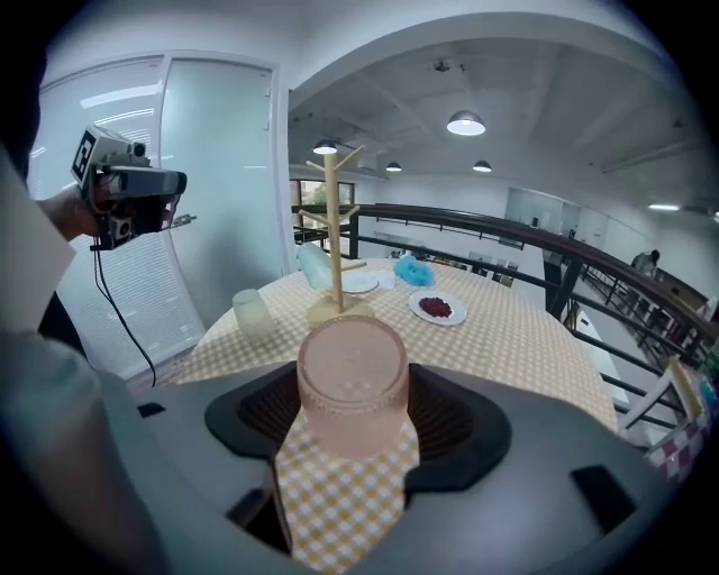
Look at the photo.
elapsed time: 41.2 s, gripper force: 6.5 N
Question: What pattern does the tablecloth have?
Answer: The tablecloth has a yellow and white checked pattern.

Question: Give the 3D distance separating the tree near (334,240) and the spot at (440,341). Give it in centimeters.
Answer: 30.3

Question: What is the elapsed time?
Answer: 41.2 s

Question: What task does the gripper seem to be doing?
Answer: Handling cups near a rack

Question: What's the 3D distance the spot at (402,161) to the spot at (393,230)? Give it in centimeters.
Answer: 288.7

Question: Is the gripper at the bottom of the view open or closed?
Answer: The gripper is closed around an object.

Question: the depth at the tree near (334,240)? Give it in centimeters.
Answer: 32.2

